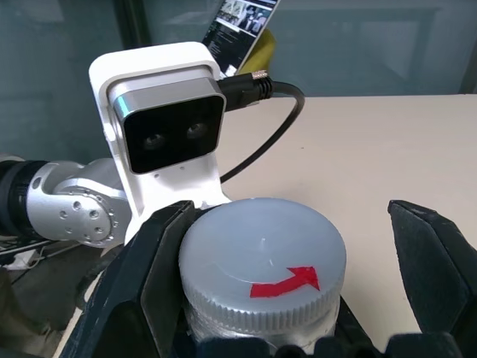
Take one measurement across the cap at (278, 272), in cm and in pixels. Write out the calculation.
Real size ≈ 4.9 cm
Opposite edges: (178, 263), (343, 279)
Size in pixels = √((343 − 178)² + (279 − 263)²) = 166 px
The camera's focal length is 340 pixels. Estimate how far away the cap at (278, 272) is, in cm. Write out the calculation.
Depth = focal length × real size ÷ size in pixels = 340 × 4.9 ÷ 166 = 10.0 cm
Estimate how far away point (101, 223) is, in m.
0.239
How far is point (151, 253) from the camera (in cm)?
8.7
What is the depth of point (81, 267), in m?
1.256
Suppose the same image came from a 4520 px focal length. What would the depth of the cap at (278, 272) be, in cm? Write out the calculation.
Depth = focal length × real size ÷ size in pixels = 4520 × 4.9 ÷ 166 = 133.4 cm
